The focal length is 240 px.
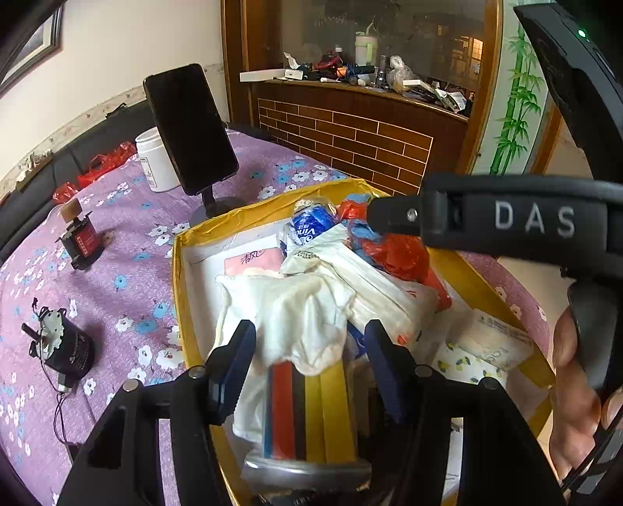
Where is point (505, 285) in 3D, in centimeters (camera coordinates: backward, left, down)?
(-21.3, -23.1, 2.8)

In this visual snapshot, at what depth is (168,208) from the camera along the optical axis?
310 mm

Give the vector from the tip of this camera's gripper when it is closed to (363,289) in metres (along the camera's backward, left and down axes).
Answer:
(-0.027, -0.036, -0.016)

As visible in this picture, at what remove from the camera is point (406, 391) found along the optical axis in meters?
0.067

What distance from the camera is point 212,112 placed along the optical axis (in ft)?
0.741

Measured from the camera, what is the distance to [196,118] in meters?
0.213

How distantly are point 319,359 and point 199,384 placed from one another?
0.070 metres

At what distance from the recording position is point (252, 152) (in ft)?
1.313

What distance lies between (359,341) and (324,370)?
0.139ft

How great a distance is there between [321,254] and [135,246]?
25.8 centimetres

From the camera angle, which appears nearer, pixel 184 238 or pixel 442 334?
pixel 442 334

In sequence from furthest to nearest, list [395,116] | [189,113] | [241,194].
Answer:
1. [395,116]
2. [241,194]
3. [189,113]

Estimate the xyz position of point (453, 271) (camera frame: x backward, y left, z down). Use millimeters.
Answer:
(-198, -135, 9)

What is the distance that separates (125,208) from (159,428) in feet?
1.188

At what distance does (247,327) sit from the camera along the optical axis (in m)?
0.106

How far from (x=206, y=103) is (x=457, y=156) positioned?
77.1cm

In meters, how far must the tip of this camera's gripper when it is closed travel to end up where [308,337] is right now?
0.008

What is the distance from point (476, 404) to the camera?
56mm

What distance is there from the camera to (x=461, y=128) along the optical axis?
1.864 feet

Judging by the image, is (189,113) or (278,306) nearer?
(278,306)

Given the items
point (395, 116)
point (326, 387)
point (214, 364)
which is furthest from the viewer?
point (395, 116)

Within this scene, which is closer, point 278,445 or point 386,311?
point 278,445

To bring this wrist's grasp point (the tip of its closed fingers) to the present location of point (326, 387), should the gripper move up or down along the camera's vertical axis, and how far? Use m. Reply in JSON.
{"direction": "down", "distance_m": 0.033}

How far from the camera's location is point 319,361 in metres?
0.121

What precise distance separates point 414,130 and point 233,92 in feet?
4.021

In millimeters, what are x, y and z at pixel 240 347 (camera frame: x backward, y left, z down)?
(-92, 29, 35)

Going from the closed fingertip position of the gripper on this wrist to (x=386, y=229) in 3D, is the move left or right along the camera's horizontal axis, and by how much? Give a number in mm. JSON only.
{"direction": "right", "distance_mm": 38}
